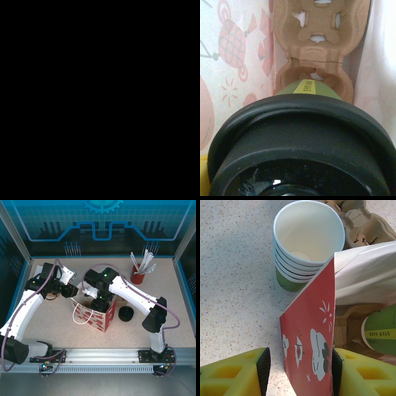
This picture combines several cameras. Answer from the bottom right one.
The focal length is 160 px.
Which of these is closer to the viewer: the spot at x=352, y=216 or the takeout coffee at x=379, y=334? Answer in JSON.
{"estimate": "takeout coffee at x=379, y=334"}
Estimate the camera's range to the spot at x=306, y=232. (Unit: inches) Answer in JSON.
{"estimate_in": 9.4}
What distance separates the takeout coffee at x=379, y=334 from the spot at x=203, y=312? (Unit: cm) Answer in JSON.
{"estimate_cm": 30.5}
